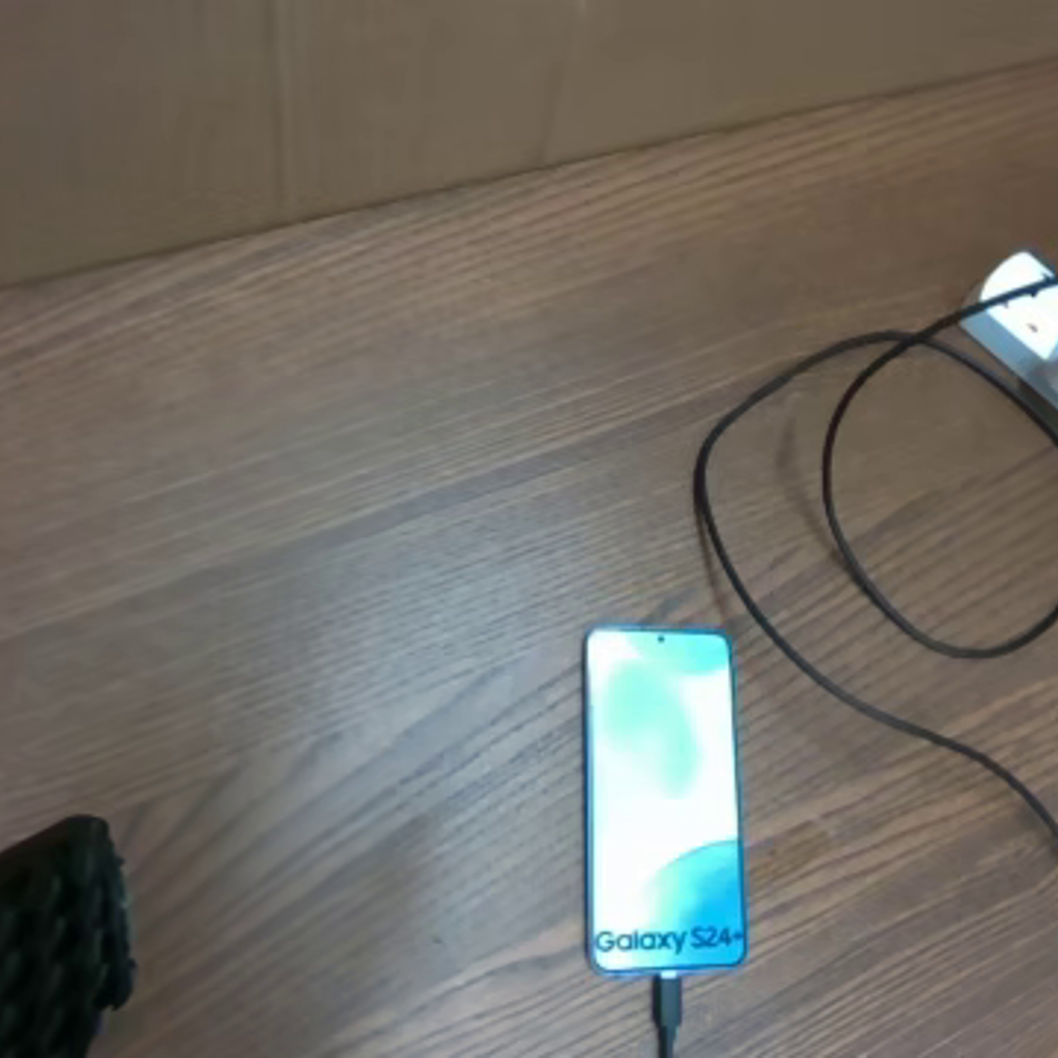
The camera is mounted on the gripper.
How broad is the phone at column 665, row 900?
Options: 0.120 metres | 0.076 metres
0.076 metres

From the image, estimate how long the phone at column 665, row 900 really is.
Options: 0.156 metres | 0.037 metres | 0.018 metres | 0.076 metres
0.156 metres

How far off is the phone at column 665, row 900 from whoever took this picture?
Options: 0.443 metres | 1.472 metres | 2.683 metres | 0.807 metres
0.443 metres

